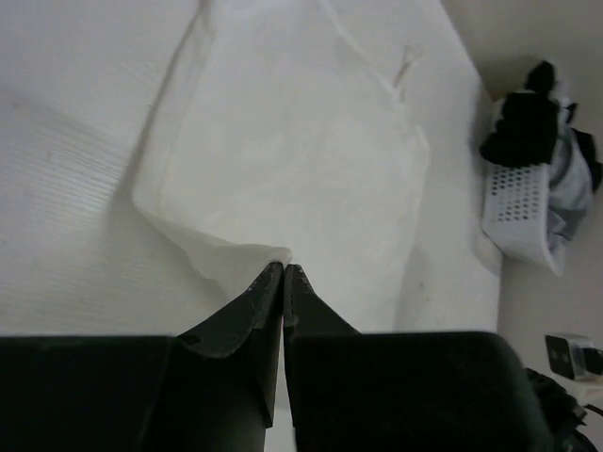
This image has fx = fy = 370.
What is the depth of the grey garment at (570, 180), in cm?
71.6
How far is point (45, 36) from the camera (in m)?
0.18
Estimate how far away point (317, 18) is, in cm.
33.8
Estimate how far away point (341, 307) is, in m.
0.36
